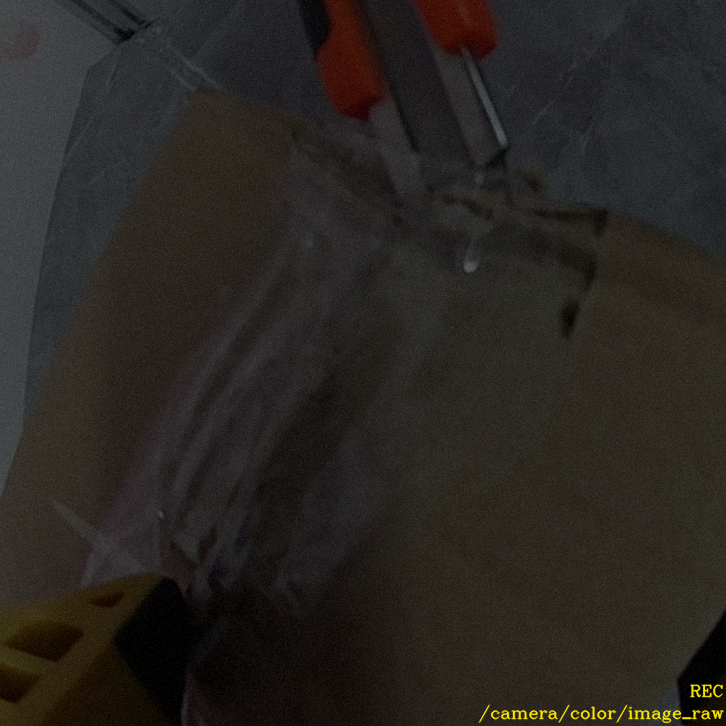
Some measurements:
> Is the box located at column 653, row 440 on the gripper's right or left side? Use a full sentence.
To reach the box located at column 653, row 440, the hand has to go right.
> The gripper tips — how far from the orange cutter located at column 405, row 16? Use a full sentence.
The distance separating the orange cutter located at column 405, row 16 from the fingertips is 9.6 centimeters.
